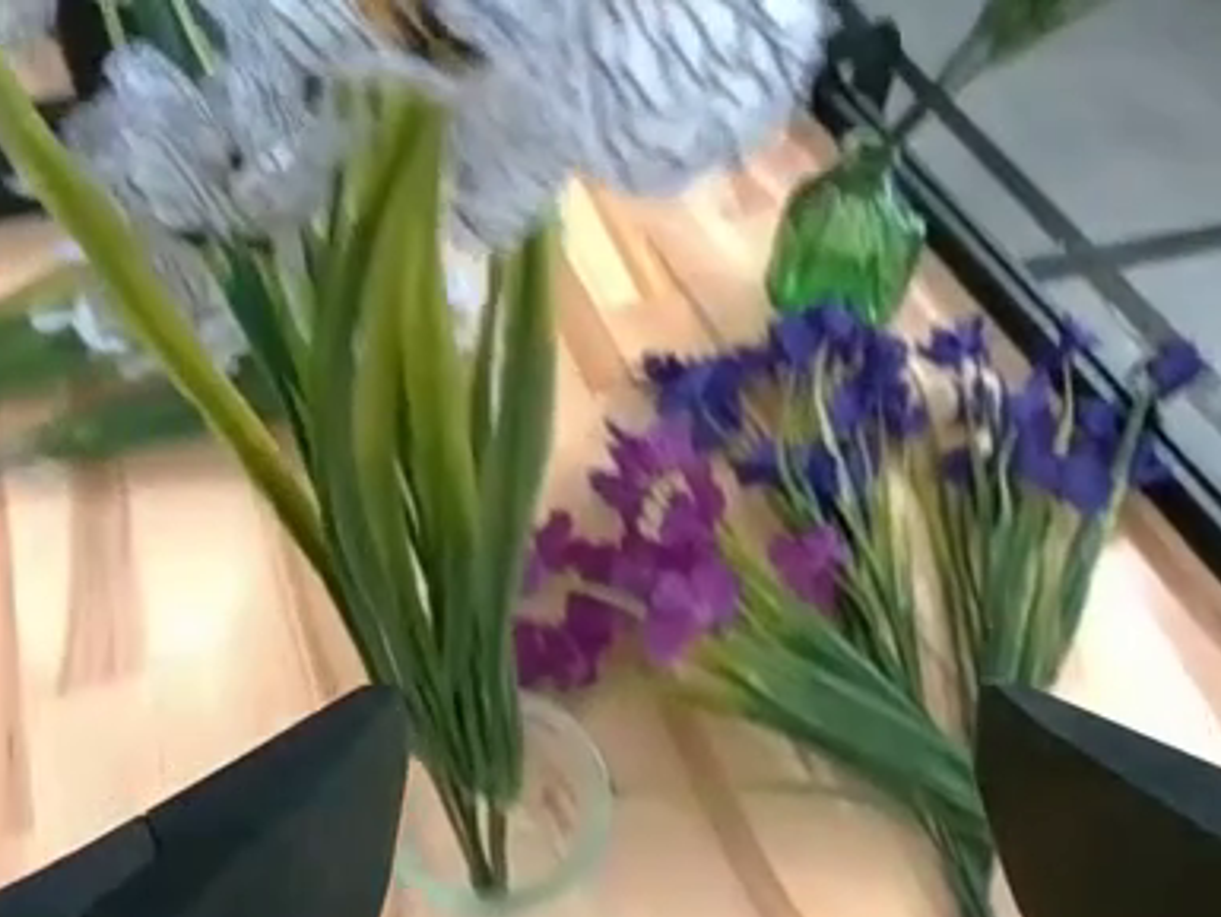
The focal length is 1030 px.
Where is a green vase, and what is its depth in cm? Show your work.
Pixel: (848, 242)
Opposite edges: (785, 211), (921, 245)
Size in the image = √((921 - 785)² + (245 - 211)²) = 140 px
Physical size ≈ 6.3 cm
Distance = focal length · physical size / size in the image = 1030 · 6.3 / 140 = 46.4 cm
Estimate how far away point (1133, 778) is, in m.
0.082
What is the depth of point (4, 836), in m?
0.326
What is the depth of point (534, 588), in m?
0.388
